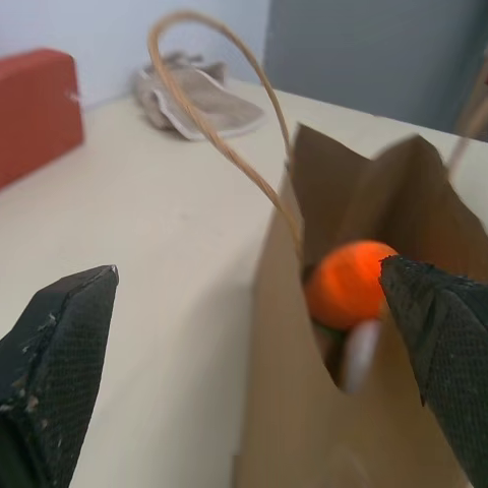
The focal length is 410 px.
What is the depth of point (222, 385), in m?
0.29
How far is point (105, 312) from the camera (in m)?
0.09
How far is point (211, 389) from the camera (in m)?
0.28
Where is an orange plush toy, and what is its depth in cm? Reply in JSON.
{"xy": [344, 295], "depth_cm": 26.6}
